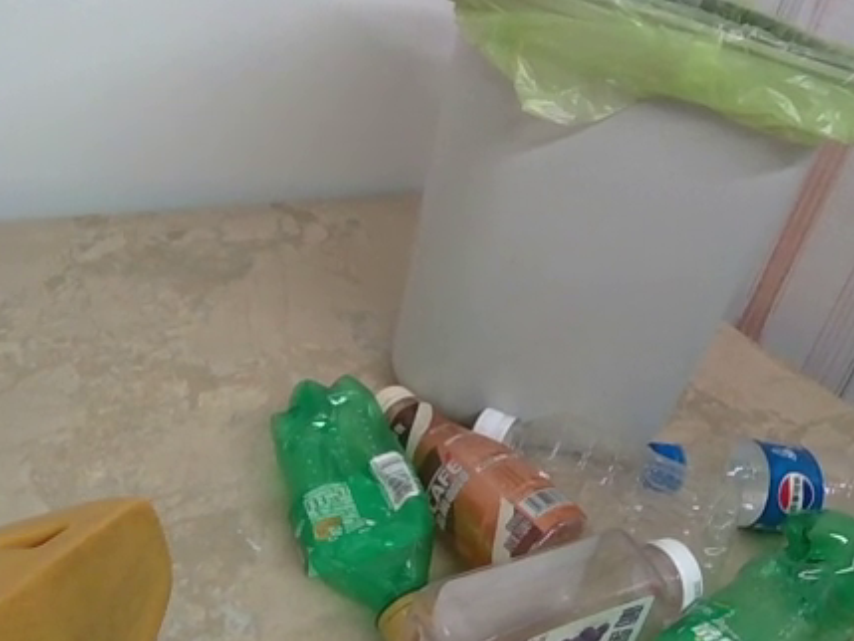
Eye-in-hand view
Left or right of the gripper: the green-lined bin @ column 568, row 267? Right.
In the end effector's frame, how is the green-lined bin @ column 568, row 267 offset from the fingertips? Right 1.3 cm / down 13.8 cm / forward 32.7 cm.
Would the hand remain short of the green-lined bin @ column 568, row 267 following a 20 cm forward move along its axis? Yes.
